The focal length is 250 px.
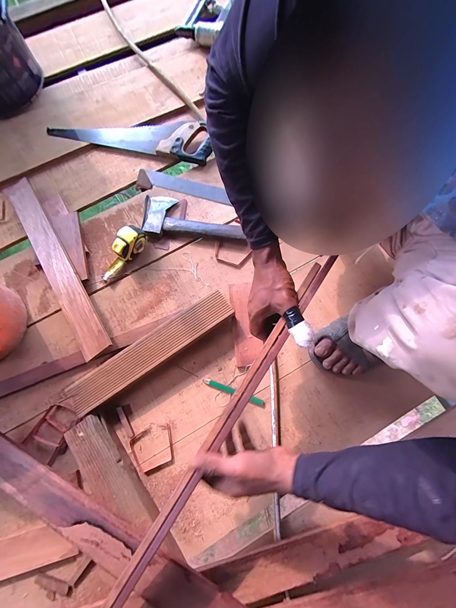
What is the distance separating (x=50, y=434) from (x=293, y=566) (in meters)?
0.530

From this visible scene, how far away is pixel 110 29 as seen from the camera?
0.882 metres

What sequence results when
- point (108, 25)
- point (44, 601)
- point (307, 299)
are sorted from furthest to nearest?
point (108, 25)
point (44, 601)
point (307, 299)

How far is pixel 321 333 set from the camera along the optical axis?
1.837 ft

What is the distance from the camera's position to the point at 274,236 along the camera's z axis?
1.204 ft

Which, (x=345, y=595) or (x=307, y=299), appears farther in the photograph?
(x=345, y=595)

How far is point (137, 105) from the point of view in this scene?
0.736 m

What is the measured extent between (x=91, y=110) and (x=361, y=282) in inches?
34.73

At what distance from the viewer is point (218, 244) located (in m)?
0.634

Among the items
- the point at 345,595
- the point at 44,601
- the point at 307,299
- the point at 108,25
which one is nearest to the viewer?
the point at 307,299

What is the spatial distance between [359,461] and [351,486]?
0.029m

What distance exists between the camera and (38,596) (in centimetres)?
47.3

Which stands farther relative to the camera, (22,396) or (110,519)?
(22,396)

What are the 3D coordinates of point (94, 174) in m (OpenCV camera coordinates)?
(-0.362, -0.354, 0.693)

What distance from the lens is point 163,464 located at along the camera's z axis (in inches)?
20.39

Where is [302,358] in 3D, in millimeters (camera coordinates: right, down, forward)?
(166, 121, 572)

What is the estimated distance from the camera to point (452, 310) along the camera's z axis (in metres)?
0.192

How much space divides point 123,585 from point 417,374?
1.463 ft

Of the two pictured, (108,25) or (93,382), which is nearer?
(93,382)

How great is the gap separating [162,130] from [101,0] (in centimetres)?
61.8

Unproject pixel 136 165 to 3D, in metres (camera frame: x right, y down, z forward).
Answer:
(-0.249, -0.378, 0.695)

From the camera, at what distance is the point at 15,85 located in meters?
0.700

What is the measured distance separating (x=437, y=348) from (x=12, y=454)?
702mm
